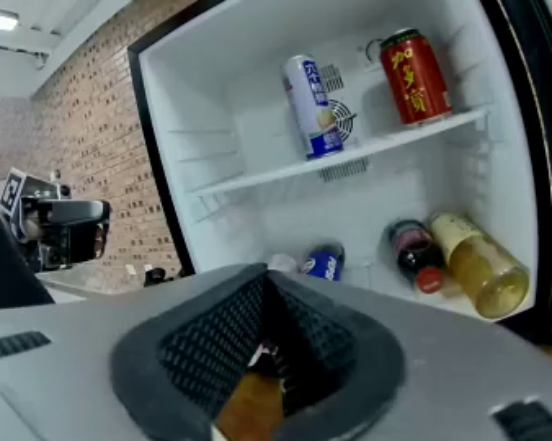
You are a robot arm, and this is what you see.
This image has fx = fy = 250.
Input: For this image, determine the depth of the yellowish bottle at <480, 267>.
Output: 0.257 m.
Input: How much extra depth does the blue can at <322, 263> have over the red can at <412, 77>?
Output: 0.160 m.
Input: what is distance of the spot at pixel <381, 196> to the camera
Output: 0.471 m.
Input: What's the distance to the blue-and-white can at <311, 106> from the camera position?
Output: 0.316 m.
Input: How far back from the lens is the spot at pixel <206, 4>?
Output: 0.231 m.
Input: Estimate depth: the dark bottle at <415, 253>.
Output: 0.353 m.
Input: Camera distance of the spot at pixel <180, 183>?
Output: 0.345 m.
